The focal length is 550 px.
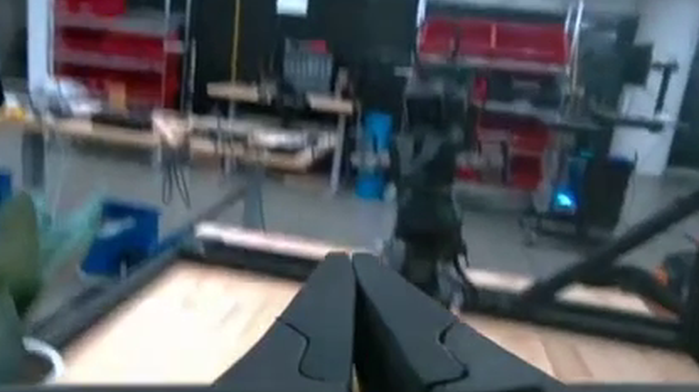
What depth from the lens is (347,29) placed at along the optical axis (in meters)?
4.75

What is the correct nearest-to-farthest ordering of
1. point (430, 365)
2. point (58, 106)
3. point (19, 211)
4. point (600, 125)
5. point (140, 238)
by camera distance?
point (430, 365) < point (19, 211) < point (58, 106) < point (140, 238) < point (600, 125)

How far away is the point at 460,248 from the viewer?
2.647 ft

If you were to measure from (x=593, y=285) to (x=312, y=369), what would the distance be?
39.53 inches

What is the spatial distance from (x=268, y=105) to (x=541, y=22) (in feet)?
7.58

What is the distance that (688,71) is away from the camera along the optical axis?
4.38m

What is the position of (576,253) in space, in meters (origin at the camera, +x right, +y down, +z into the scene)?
(1.558, 0.394, 3.907)

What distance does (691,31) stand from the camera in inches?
178.56

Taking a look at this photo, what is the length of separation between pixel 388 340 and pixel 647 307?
91.8 centimetres

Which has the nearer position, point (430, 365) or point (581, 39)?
point (430, 365)

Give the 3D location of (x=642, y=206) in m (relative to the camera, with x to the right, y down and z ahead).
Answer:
(2.228, 0.076, 4.353)

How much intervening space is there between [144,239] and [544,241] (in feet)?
9.14

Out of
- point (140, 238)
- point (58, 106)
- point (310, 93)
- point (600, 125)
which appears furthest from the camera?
point (310, 93)

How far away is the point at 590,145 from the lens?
4.06 m

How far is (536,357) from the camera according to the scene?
0.69 meters

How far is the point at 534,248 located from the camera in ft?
12.84

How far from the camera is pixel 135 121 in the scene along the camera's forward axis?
2219 millimetres

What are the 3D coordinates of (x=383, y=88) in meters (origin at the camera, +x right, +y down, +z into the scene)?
(0.280, -0.929, 4.729)

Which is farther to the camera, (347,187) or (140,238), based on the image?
(347,187)

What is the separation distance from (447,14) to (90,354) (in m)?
4.43

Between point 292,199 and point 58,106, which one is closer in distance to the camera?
point 58,106

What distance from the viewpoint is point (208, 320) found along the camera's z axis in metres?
0.67

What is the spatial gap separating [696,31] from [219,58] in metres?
3.95
